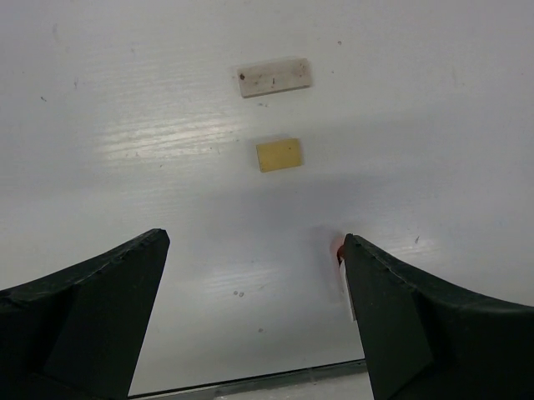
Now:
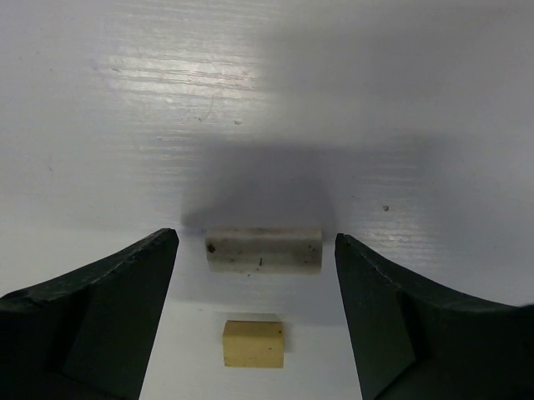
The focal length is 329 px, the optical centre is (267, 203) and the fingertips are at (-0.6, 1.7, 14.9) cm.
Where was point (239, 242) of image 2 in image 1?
[258, 68]
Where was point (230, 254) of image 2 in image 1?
[254, 79]
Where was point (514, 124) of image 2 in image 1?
out of view
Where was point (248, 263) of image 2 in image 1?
[266, 84]
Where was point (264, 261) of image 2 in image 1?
[275, 80]
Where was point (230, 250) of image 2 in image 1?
[254, 75]
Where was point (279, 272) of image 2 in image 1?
[286, 88]
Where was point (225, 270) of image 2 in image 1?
[252, 93]
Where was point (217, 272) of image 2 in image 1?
[246, 97]
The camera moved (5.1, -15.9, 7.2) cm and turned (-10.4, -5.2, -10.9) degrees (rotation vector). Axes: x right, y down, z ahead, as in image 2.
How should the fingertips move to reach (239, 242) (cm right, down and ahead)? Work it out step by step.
Match in image 1: (258, 68)
Lens distortion: small
Corrected for the turn = (258, 68) rotated by (10.4, 5.2, 10.9) degrees = (323, -5)
Parallax in y = -5 − 242 = -247 px
Pixels from centre = -5 − 203 = -208 px
Depth = (focal length × move down − pixels from centre × move ahead) / parallax = (329 × (-15.9) − (-208) × 7.2) / (-247) = (-5231.1 − (-1497.6)) / (-247) = -3733.5 / (-247) = 15.1 cm
Right of the camera = (x − centre x) × depth / focal length = (239 − 267) × 15.1 / 329 = -1.3 cm
Down from the camera = (y − centre y) × depth / focal length = (242 − 203) × 15.1 / 329 = 1.8 cm
From the fingertips = (right, down, depth) − fingertips = (-1.3, 1.8, 15.1) − (-0.6, 1.7, 14.9) = (-0.7, 0.1, 0.2) cm
If I closed now, would that point be between the fingertips? yes
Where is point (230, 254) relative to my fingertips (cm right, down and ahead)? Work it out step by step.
Match in image 1: (254, 79)
Lens distortion: small
Corrected for the turn = (254, 79) rotated by (10.4, 5.2, 10.9) degrees = (316, 7)
Parallax in y = 7 − 254 = -247 px
Pixels from centre = 7 − 203 = -196 px
Depth = (focal length × move down − pixels from centre × move ahead) / parallax = (329 × (-15.9) − (-196) × 7.2) / (-247) = (-5231.1 − (-1411.2)) / (-247) = -3819.9 / (-247) = 15.5 cm
Right of the camera = (x − centre x) × depth / focal length = (230 − 267) × 15.5 / 329 = -1.7 cm
Down from the camera = (y − centre y) × depth / focal length = (254 − 203) × 15.5 / 329 = 2.4 cm
From the fingertips = (right, down, depth) − fingertips = (-1.7, 2.4, 15.5) − (-0.6, 1.7, 14.9) = (-1.1, 0.7, 0.6) cm
If I closed now, would that point be between the fingertips? yes
